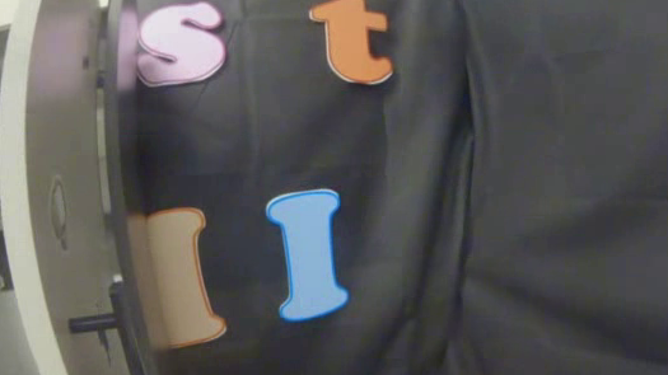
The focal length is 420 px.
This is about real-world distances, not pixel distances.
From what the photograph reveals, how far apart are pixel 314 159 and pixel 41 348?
2.059 ft

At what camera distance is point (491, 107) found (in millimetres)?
741

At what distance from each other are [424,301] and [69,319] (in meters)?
0.70

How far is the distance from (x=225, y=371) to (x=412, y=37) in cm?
83.8

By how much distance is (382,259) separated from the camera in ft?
2.46

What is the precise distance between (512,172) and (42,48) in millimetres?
696

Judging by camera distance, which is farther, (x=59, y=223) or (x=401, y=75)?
(x=401, y=75)

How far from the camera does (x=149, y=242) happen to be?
63.3 centimetres

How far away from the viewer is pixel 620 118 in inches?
20.02

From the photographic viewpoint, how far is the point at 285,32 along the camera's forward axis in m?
0.76

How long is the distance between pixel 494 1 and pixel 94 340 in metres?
0.92

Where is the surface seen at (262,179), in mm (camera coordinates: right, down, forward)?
(-125, -17, 717)

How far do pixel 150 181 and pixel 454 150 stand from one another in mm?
562

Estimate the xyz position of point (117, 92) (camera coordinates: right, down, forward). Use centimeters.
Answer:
(-20.5, -11.4, 35.0)

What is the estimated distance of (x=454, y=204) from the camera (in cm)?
76.9

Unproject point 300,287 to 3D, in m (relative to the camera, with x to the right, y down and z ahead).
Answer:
(-0.061, 0.208, 0.727)

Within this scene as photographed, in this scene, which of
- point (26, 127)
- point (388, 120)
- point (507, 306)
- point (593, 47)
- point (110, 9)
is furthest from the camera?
point (388, 120)

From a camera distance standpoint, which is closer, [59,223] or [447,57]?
[59,223]

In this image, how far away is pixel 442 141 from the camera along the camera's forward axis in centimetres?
76.0

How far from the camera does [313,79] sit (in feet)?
2.46

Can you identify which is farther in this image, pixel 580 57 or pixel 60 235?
pixel 580 57

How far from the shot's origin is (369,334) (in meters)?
0.75

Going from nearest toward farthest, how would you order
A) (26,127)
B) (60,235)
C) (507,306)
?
(26,127), (60,235), (507,306)
